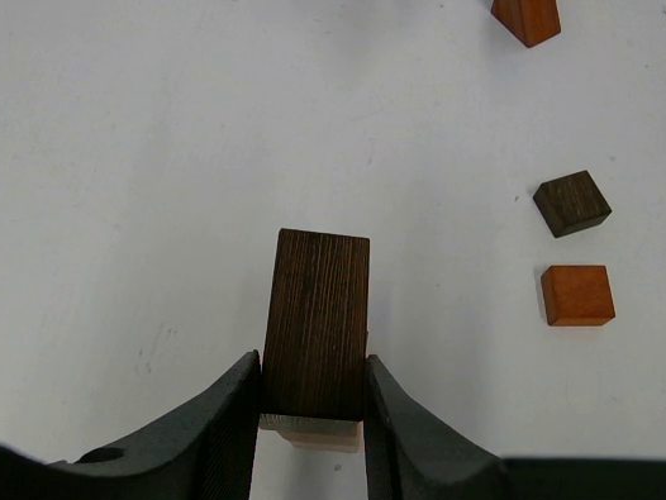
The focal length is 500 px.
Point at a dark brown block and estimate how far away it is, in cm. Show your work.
Location: (317, 313)
Endpoints: (311, 417), (320, 233)
Size in the image = sqrt((320 - 311)^2 + (417 - 233)^2) = 184 px
True size ≈ 5.8 cm
Distance = focal length * true size / size in the image = 500 * 5.8 / 184 = 15.8 cm
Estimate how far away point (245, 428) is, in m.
0.12
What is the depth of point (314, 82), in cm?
32.7
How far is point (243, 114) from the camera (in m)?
0.32
